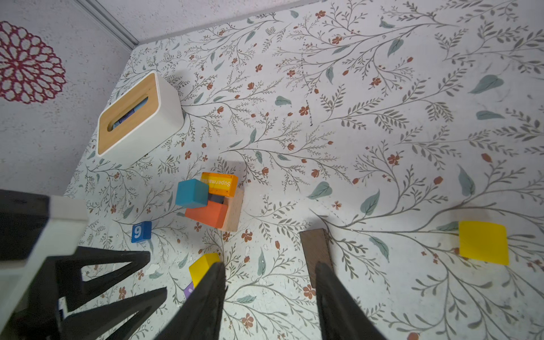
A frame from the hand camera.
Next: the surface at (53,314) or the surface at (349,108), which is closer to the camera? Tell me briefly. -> The closer one is the surface at (53,314).
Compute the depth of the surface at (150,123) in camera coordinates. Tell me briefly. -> Looks like 0.365 m.
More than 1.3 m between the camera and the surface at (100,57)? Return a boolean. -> false
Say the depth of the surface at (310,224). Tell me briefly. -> The camera is 0.249 m from the surface at (310,224).
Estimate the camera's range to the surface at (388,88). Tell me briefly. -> 0.266 m.
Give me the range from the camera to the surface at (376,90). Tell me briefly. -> Estimated at 0.272 m.
